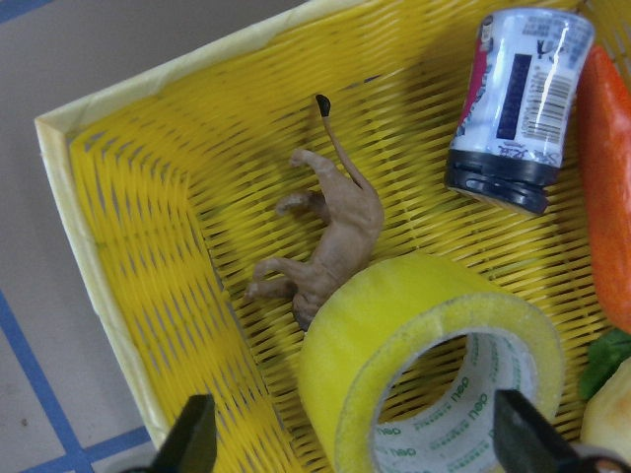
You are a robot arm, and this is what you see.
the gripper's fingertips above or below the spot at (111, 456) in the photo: above
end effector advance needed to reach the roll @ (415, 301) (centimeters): 1.9
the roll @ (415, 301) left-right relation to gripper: right
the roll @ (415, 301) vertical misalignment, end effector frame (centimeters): 3.2 up
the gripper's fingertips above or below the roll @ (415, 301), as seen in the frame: below
